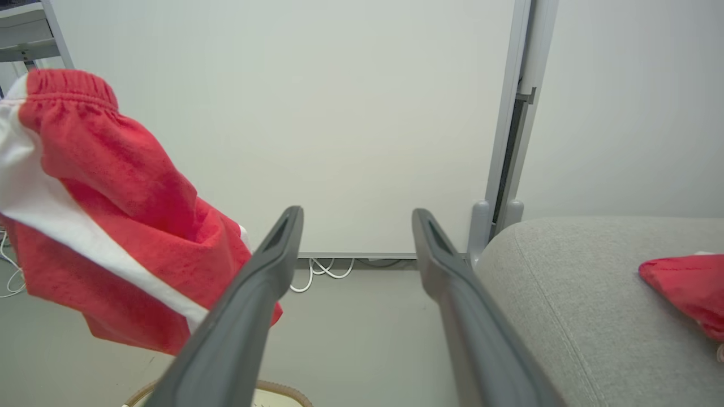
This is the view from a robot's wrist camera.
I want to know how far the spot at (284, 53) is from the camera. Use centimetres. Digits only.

56.2

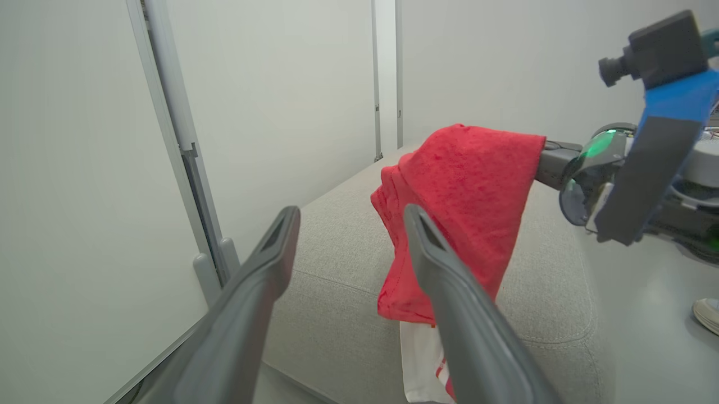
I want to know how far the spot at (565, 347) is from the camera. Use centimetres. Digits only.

28.0

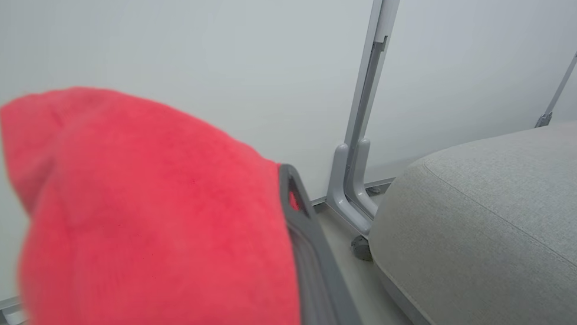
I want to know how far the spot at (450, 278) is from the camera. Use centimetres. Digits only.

43.2

